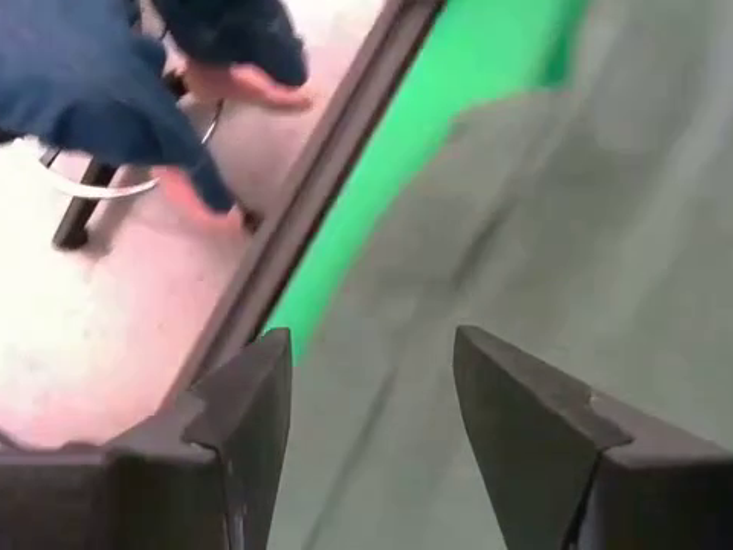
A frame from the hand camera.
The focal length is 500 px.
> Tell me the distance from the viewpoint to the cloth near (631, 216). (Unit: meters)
0.215 meters.
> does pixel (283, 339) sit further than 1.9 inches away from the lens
Yes.
